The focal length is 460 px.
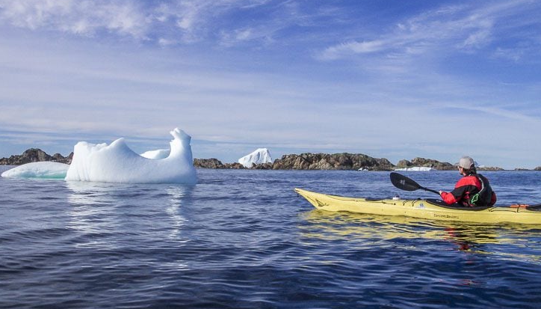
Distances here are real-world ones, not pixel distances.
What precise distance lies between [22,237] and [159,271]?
4101 mm

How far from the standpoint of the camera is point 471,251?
7.97 metres

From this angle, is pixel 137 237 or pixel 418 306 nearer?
pixel 418 306

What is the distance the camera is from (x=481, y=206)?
1136 cm

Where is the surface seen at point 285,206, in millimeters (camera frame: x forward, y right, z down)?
(16286, 537, 1867)

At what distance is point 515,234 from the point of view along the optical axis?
990 cm

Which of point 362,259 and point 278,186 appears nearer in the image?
point 362,259

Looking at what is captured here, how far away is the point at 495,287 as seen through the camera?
5.73m

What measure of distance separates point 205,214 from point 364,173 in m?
67.5

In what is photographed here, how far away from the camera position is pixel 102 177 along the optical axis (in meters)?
28.0

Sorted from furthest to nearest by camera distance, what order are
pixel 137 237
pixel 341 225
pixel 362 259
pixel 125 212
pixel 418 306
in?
pixel 125 212
pixel 341 225
pixel 137 237
pixel 362 259
pixel 418 306

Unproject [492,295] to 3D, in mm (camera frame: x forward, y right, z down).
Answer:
(5425, 2578, 1633)

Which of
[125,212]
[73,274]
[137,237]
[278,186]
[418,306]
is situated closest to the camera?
[418,306]

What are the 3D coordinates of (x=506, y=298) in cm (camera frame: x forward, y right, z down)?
(532, 268, 163)

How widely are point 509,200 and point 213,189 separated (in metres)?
15.0

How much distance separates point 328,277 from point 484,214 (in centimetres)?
687

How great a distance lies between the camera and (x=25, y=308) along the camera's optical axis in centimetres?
448

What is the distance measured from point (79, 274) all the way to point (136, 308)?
1.71m

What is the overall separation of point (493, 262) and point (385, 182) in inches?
1362

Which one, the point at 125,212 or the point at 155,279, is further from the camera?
the point at 125,212

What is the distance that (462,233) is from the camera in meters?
10.1

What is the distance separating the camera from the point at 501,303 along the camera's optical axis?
512 centimetres

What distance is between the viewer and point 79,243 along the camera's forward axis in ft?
26.7
